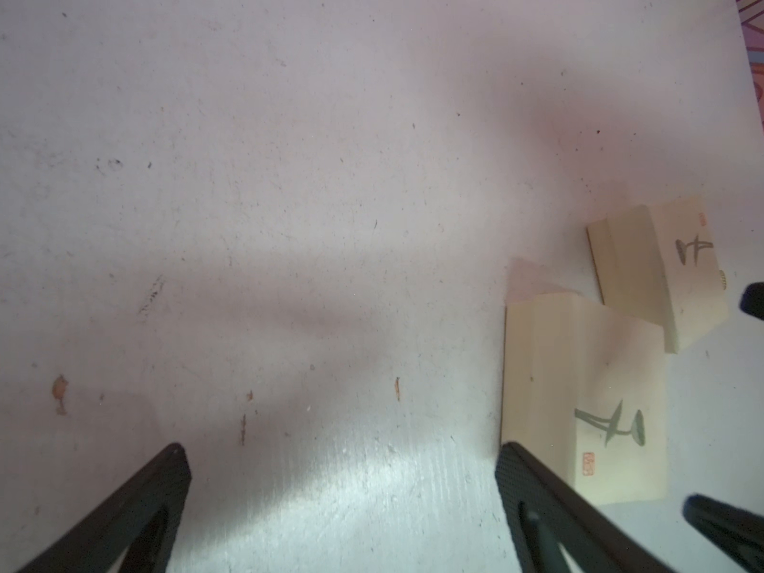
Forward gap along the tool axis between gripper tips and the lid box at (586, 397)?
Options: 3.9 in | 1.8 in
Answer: 1.8 in
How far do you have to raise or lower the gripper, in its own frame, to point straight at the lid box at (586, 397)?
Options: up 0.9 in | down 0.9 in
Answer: down 0.9 in
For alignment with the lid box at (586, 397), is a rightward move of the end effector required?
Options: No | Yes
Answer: Yes
